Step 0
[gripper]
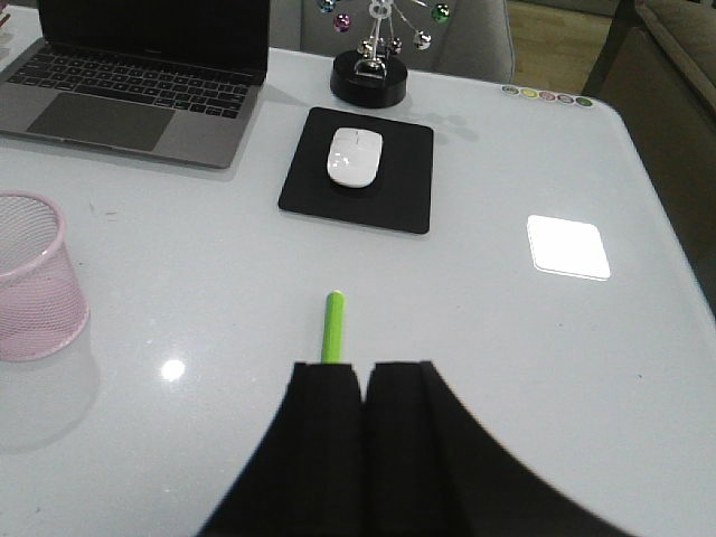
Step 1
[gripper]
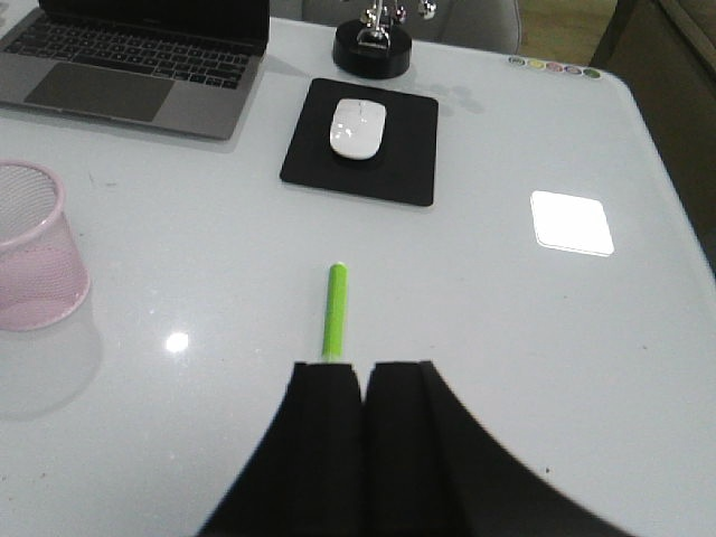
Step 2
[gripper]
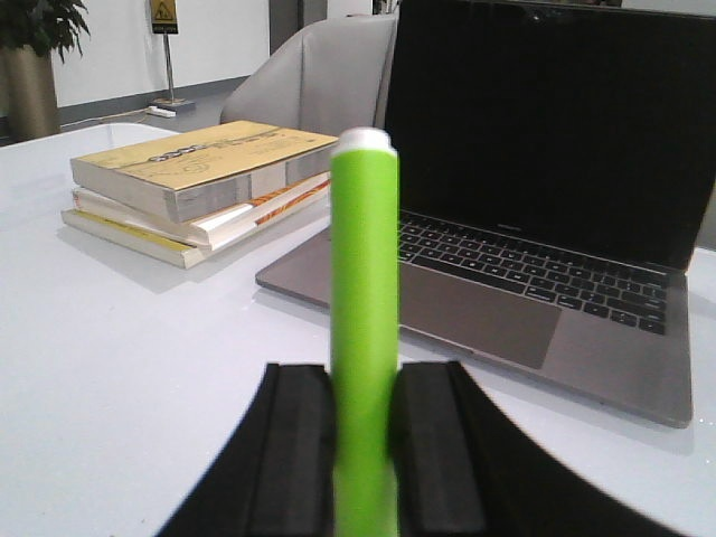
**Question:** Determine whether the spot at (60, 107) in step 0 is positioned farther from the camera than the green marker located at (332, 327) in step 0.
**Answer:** Yes.

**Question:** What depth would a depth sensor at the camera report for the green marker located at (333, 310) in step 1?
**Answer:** 46.2 cm.

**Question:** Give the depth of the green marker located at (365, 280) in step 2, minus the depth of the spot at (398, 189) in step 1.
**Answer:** -47.5 cm.

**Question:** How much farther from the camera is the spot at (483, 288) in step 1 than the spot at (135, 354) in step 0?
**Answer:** 6.9 cm.

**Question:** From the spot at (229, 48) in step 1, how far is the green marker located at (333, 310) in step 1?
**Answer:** 42.0 cm.

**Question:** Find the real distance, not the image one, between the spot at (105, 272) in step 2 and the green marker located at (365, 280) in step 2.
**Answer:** 39.0 cm.

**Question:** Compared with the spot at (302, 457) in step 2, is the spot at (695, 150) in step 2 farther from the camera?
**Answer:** Yes.

